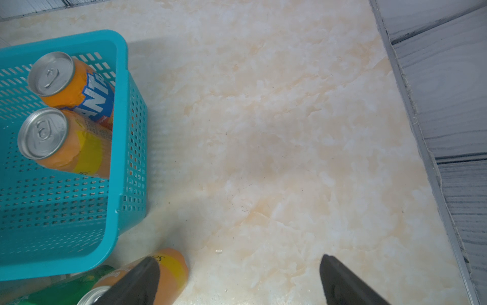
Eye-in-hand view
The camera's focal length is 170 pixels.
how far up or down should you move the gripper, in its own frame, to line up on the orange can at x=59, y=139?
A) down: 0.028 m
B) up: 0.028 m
B
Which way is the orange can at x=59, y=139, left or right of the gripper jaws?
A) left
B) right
A
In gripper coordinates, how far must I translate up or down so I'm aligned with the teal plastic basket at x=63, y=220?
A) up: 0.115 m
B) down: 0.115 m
B
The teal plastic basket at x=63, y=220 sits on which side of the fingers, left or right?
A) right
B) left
B
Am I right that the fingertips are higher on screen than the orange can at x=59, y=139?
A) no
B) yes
A
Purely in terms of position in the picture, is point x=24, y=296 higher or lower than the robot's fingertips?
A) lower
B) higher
A
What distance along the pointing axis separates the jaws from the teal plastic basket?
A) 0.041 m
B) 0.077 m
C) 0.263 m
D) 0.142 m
D
